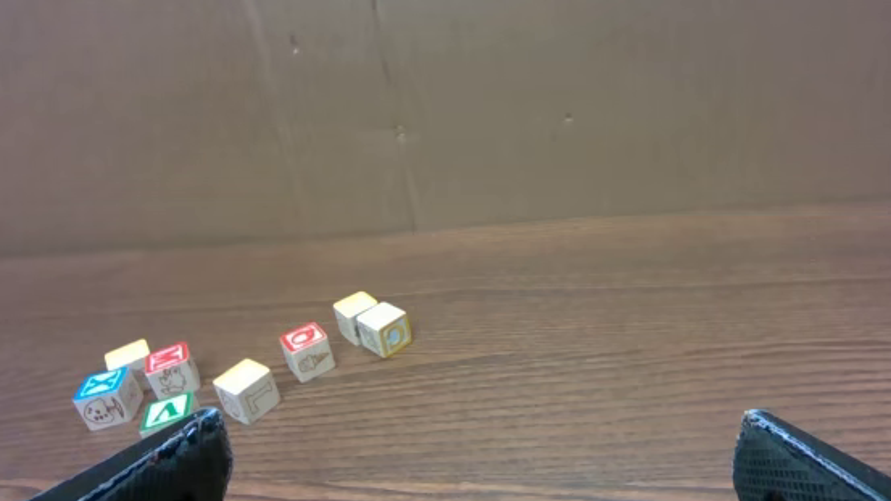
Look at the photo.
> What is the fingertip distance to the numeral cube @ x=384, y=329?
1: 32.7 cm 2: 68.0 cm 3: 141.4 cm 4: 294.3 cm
1
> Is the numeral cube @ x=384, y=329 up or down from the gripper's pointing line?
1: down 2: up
1
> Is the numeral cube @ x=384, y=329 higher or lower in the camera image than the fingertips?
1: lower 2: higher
2
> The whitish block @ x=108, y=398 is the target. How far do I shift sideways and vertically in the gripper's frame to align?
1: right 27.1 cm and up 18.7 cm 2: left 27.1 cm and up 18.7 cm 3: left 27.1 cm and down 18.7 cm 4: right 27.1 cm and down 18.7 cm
3
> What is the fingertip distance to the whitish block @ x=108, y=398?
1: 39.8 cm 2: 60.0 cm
1
